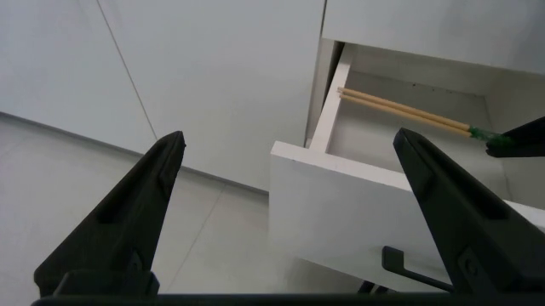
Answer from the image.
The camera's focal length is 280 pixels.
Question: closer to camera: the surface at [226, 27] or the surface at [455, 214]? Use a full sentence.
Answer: The surface at [226, 27] and the surface at [455, 214] differ in depth, and the closer of them is the surface at [455, 214].

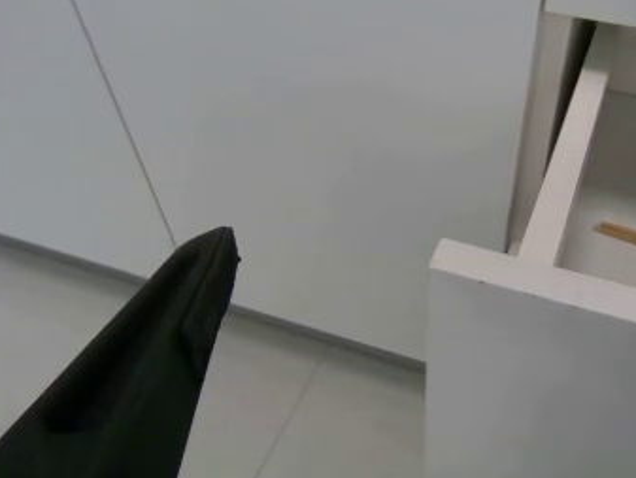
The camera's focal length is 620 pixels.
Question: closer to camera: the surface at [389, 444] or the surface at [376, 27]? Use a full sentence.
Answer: The surface at [389, 444] and the surface at [376, 27] differ in depth, and the closer of them is the surface at [376, 27].

